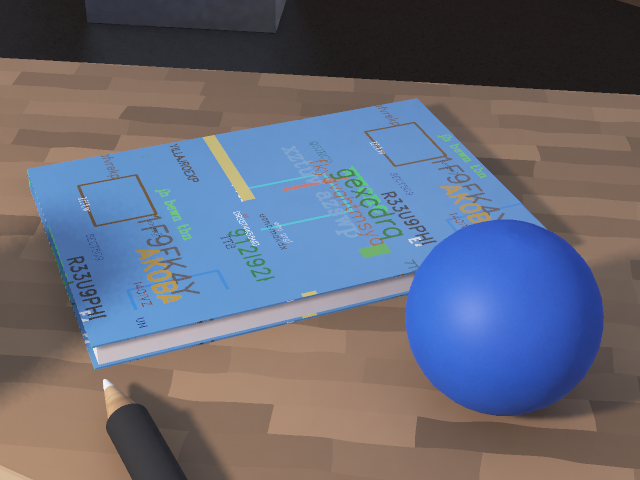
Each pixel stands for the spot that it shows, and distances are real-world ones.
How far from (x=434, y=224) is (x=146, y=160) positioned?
0.145m

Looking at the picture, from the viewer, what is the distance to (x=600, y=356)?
17.94 inches

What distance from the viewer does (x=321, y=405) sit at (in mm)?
430

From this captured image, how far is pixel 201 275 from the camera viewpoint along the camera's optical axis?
47.6 centimetres

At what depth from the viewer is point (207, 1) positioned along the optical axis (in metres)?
2.863

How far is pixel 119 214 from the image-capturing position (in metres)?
0.513

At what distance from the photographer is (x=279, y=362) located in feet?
1.477

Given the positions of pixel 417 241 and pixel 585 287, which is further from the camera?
pixel 417 241

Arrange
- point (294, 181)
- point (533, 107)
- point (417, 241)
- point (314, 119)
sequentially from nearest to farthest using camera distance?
point (417, 241)
point (294, 181)
point (314, 119)
point (533, 107)

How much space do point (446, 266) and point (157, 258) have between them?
0.143 m

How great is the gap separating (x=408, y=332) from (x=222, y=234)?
0.120m

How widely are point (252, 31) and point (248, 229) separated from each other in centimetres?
245.3

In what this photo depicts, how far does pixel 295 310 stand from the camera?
0.469m

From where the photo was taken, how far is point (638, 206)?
0.547 m

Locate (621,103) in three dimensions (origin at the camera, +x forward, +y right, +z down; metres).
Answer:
(0.633, 0.167, -0.076)

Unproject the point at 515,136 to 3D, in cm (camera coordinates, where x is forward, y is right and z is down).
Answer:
(60.1, 10.3, -5.4)

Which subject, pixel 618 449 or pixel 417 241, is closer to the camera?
pixel 618 449
